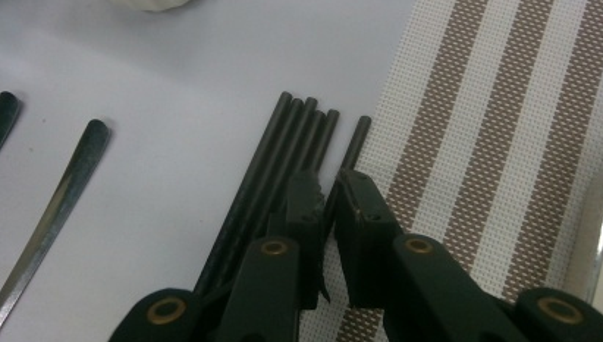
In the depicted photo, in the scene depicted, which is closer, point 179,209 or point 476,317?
point 476,317

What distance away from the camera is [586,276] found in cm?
10.0

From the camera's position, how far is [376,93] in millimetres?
119

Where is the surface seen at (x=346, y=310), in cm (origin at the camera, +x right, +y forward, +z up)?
(1.5, 10.6, -4.7)

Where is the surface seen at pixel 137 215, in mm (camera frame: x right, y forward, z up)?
(-60, 116, -16)

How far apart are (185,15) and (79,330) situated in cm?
12.5

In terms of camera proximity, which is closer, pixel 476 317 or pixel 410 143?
pixel 476 317

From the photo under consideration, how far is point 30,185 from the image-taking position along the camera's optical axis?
121mm

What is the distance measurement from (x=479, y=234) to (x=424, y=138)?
0.037m

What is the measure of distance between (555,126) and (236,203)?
0.378 ft

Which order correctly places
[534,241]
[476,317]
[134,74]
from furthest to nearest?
1. [134,74]
2. [534,241]
3. [476,317]

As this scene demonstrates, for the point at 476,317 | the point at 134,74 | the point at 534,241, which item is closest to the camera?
the point at 476,317

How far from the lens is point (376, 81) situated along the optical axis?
4.72 inches

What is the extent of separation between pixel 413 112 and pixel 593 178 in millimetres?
63

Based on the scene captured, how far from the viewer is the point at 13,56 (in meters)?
0.132

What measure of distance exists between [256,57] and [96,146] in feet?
0.230

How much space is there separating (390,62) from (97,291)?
13.6 centimetres

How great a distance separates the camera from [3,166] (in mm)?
124

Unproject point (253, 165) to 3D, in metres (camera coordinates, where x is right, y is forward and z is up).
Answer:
(-0.017, 0.114, 0.002)

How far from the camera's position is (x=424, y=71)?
119 millimetres

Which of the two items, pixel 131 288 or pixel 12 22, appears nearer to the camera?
pixel 131 288

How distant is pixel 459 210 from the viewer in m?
0.109

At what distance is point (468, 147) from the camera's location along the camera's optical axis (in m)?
0.113
